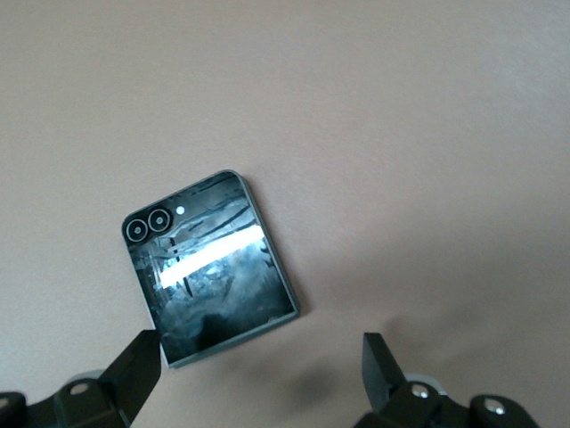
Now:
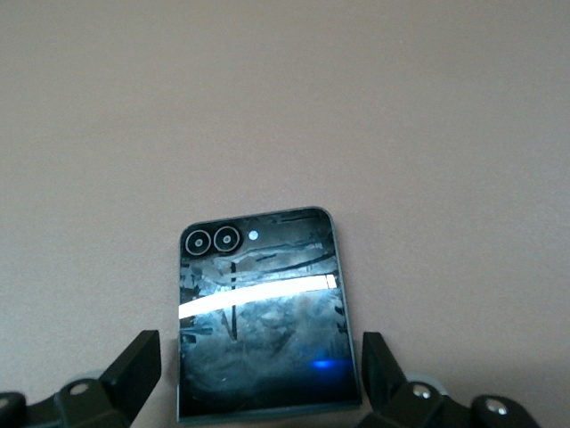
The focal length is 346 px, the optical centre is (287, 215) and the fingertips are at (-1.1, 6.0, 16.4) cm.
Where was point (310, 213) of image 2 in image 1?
[221, 177]
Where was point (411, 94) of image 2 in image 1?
[286, 34]
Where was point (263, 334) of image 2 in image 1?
[211, 286]
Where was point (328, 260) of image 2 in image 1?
[245, 213]
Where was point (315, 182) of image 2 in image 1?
[222, 145]
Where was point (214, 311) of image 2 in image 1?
[168, 281]
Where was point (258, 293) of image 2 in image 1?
[199, 258]
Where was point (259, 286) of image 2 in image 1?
[198, 251]
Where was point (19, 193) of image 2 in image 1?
out of view
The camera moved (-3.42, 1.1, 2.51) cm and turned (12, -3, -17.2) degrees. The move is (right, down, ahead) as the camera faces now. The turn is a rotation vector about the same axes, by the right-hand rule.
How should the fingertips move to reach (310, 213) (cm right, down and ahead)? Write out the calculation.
In image 1: (221, 177)
Lens distortion: small
With the camera's turn undone = (221, 177) rotated by (-12, 3, 17.2) degrees = (243, 234)
Disparity in x = 243 - 310 = -67 px
Pixels from centre = 243 - 287 = -44 px
Depth = (focal length * move right - pixels from centre * move ahead) / disparity = (346 * (-3.42) - (-44) * 2.51) / (-67) = (-1183.32 - (-110.44)) / (-67) = -1072.88 / (-67) = 16.0 cm
Right of the camera = (x - centre x) * depth / focal length = (310 - 287) * 16.0 / 346 = 1.1 cm
Down from the camera = (y - centre y) * depth / focal length = (213 - 215) * 16.0 / 346 = -0.1 cm
From the fingertips = (right, down, depth) - fingertips = (1.1, -0.1, 16.0) - (-1.1, 6.0, 16.4) = (2.2, -6.1, -0.4) cm
Between the fingers? no
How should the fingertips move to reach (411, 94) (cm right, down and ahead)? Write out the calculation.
In image 1: (286, 34)
Lens distortion: small
With the camera's turn undone = (286, 34) rotated by (-12, 3, 17.2) degrees = (343, 126)
Disparity in x = 343 - 411 = -68 px
Pixels from centre = 343 - 287 = 56 px
Depth = (focal length * move right - pixels from centre * move ahead) / disparity = (346 * (-3.42) - 56 * 2.51) / (-68) = (-1183.32 - 140.56) / (-68) = -1323.88 / (-68) = 19.5 cm
Right of the camera = (x - centre x) * depth / focal length = (411 - 287) * 19.5 / 346 = 7.0 cm
Down from the camera = (y - centre y) * depth / focal length = (94 - 215) * 19.5 / 346 = -6.8 cm
From the fingertips = (right, down, depth) - fingertips = (7.0, -6.8, 19.5) - (-1.1, 6.0, 16.4) = (8.1, -12.8, 3.1) cm
Between the fingers? no
